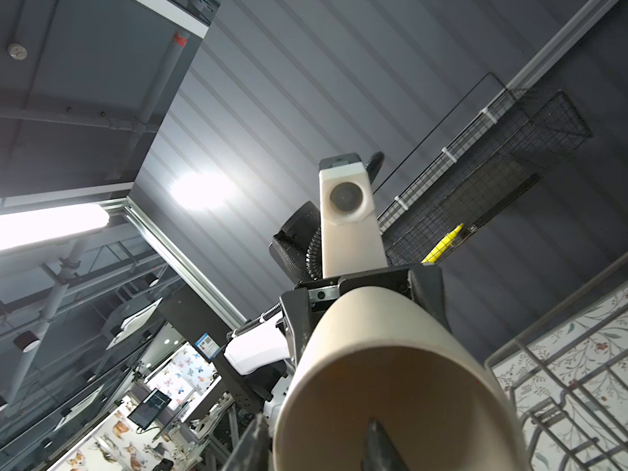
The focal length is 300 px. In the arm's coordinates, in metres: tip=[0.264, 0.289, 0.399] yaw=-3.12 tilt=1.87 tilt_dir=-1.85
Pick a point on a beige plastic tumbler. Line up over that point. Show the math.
Beige plastic tumbler: at (381, 343)
Spot straight below the gripper: (319, 435)
Error right in the picture: about 0.033 m
Error up in the picture: about -0.010 m, ignoring height (the point only appears above the landing spot because of the viewpoint)
Picture right, in the arm's axes = (cos(yaw), sin(yaw)) = (cos(-3.12), sin(-3.12)) = (-1.000, -0.022)
Picture up, in the arm's axes = (-sin(yaw), cos(yaw)) = (0.022, -1.000)
Move = error right * picture right + error up * picture up = 0.033 * (-1.000, -0.022) + (-0.010) * (0.022, -1.000) = (-0.033, 0.009) m
New position = tip + move = (0.264, 0.289) + (-0.033, 0.009) = (0.231, 0.298) m
Distance to move = sqrt((-0.033)^2 + 0.009^2) = 0.034 m
Lined up before moving (within 0.02 m)? 0.034 >= 0.02, so no
